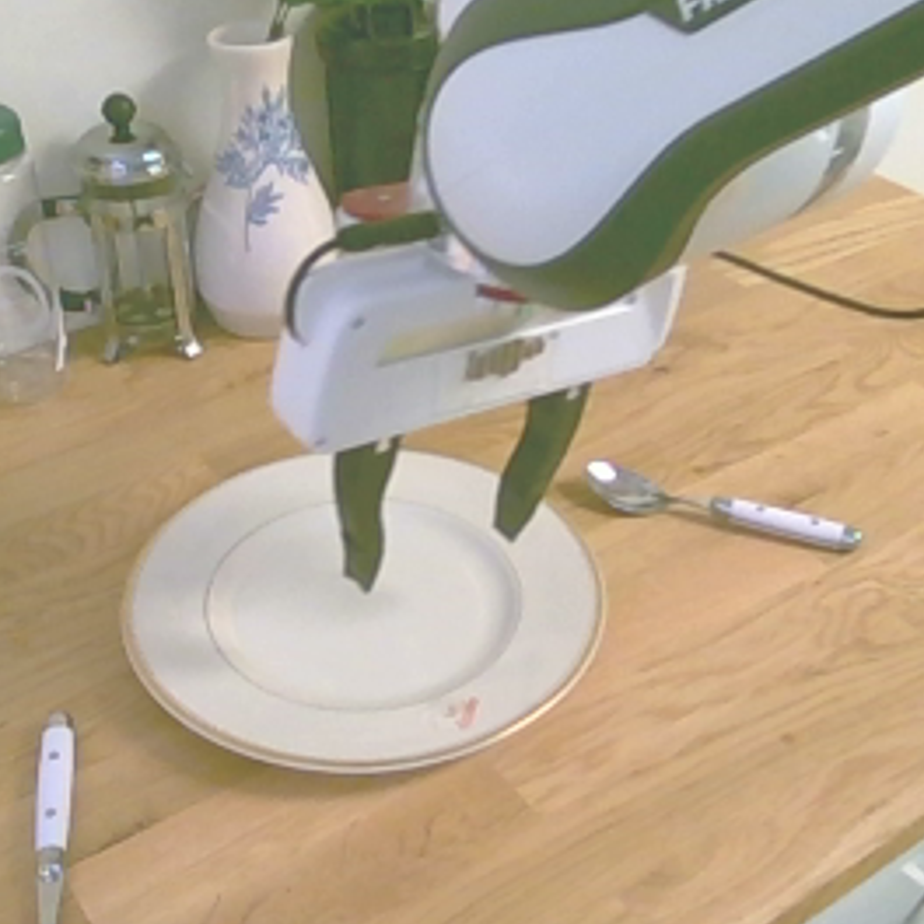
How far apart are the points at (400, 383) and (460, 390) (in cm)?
3.5
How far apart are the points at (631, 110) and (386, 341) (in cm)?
20.1
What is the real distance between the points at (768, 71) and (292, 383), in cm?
26.3
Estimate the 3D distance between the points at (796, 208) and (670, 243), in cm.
8.1
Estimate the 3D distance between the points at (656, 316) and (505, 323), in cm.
9.0
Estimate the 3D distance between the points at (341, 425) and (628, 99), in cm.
22.7
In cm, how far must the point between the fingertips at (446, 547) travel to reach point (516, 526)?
4.0
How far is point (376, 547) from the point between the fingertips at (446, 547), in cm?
5.9
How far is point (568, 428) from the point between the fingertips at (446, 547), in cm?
8.5
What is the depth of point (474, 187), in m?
0.410
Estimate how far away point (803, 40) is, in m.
0.343
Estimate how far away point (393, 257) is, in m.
0.550
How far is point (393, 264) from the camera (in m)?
0.552
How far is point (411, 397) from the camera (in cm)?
58.2
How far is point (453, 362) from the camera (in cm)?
58.4
